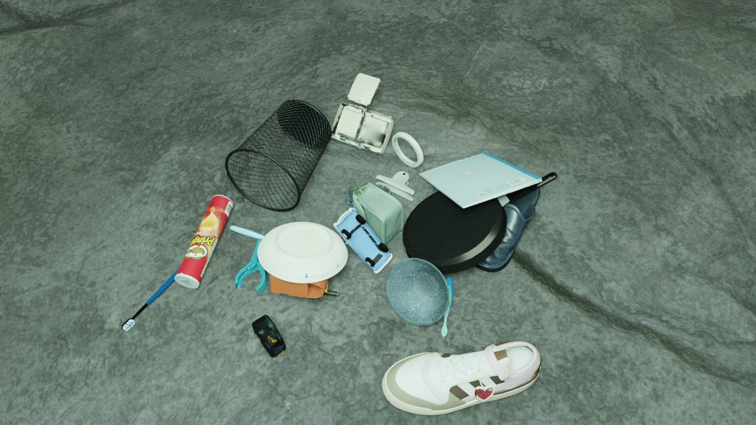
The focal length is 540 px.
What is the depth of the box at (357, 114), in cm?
134.6
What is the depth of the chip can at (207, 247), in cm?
118.8
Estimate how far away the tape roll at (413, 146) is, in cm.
128.8
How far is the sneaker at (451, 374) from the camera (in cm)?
96.7
